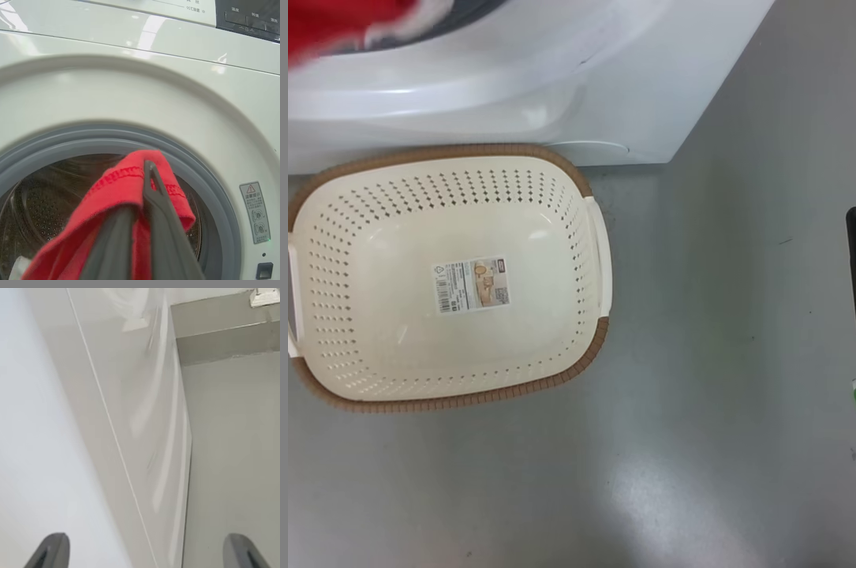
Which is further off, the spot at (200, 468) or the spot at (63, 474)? The spot at (200, 468).
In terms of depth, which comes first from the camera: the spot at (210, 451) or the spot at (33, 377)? The spot at (33, 377).
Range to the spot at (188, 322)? 39 inches.
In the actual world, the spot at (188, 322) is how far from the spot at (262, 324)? 7 inches.
